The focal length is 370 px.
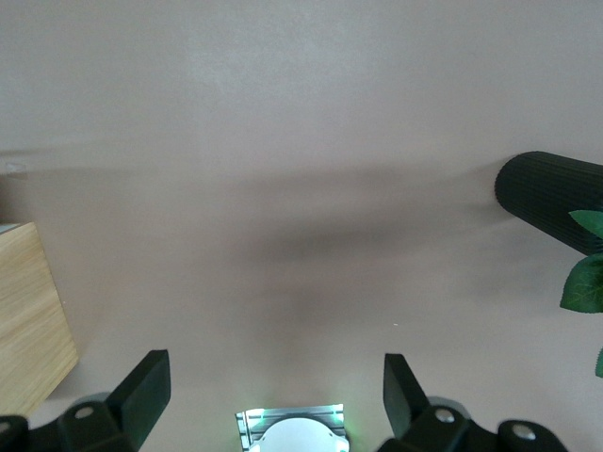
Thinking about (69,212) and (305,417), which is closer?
(69,212)

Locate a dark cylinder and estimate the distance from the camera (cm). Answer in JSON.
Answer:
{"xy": [551, 198], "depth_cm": 39.6}

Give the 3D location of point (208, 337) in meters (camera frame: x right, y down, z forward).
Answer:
(-0.160, 0.185, 0.611)

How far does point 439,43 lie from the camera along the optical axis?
463mm

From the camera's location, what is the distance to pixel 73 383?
64.6 cm

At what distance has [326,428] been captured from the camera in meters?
0.661

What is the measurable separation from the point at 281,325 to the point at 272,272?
0.319ft

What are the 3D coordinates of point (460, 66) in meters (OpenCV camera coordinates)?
(0.204, -0.210, 0.471)

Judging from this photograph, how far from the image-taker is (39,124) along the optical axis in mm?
500

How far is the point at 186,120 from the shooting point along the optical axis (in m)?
0.496

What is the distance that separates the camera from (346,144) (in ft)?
1.658

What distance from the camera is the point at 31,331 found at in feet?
1.736

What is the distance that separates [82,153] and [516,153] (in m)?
0.612

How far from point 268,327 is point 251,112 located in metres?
0.340

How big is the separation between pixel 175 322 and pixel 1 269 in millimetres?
248

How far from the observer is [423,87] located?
480mm

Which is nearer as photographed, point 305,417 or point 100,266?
point 100,266

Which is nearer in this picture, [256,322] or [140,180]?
[140,180]
